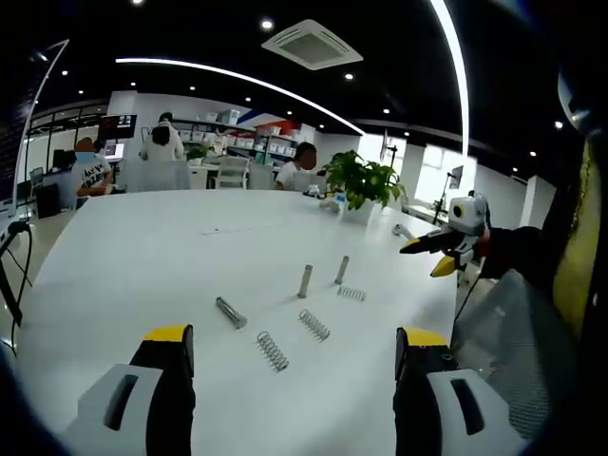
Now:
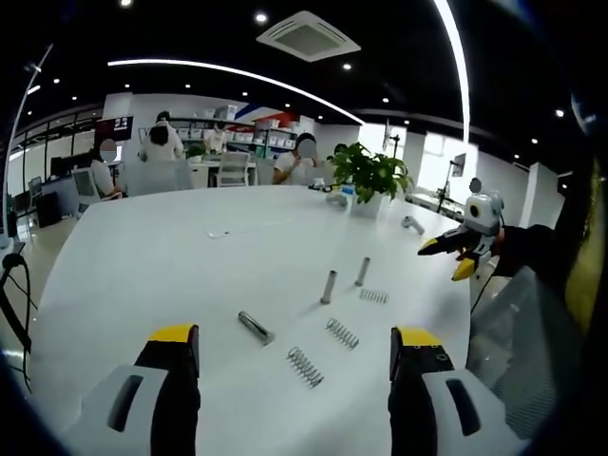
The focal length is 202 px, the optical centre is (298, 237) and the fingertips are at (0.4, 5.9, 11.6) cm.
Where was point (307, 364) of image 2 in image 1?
[274, 350]
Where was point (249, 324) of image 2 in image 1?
[225, 309]
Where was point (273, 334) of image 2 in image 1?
[245, 319]
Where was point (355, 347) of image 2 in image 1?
[326, 338]
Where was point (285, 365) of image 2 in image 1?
[254, 349]
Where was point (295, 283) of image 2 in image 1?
[275, 278]
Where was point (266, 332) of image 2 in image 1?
[239, 317]
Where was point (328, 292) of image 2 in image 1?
[304, 286]
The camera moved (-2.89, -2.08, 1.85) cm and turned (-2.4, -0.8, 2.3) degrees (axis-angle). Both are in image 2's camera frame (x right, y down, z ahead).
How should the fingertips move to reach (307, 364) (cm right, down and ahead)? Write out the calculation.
Match in image 1: (274, 350)
Lens distortion: too large to triangulate
Estimated depth ≈ 20.1 cm
Right of the camera ≈ 1.0 cm
Down from the camera ≈ 14.8 cm
Offset = (right, down, depth) − fingertips = (1.0, 14.8, 20.1) − (0.4, 5.9, 11.6) = (0.6, 8.9, 8.5) cm
Between the fingers? no
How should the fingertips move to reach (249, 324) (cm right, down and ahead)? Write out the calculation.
Match in image 1: (225, 309)
Lens distortion: small
Without the rotation = (225, 309) rotated by (2.4, 0.8, -2.3) degrees = (232, 302)
Parallax in y = 302 − 324 = -22 px
Pixels from centre = 302 − 237 = 65 px
Depth = (focal length × move down − pixels from centre × move ahead) / parallax = (202 × (-2.08) − 65 × 1.85) / (-22) = (-420.16 − 120.25) / (-22) = -540.41 / (-22) = 24.6 cm
Right of the camera ≈ -6.4 cm
Down from the camera ≈ 11.6 cm
Offset = (right, down, depth) − fingertips = (-6.4, 11.6, 24.6) − (0.4, 5.9, 11.6) = (-6.8, 5.7, 13.0) cm
Between the fingers? no
